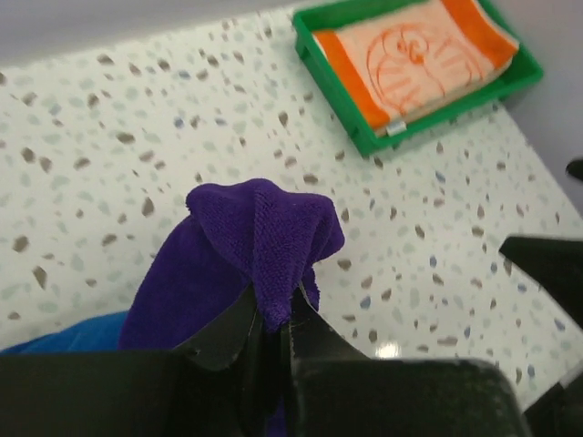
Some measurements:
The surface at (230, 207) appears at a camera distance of 14.3 centimetres.
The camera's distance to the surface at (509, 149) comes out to 60.3 centimetres.
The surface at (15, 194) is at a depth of 41.2 centimetres.
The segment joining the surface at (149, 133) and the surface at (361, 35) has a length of 36.7 centimetres.
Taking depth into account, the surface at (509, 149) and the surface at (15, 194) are 72.5 centimetres apart.
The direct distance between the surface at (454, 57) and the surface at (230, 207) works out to 61.2 centimetres.
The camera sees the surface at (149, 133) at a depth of 47.1 centimetres.
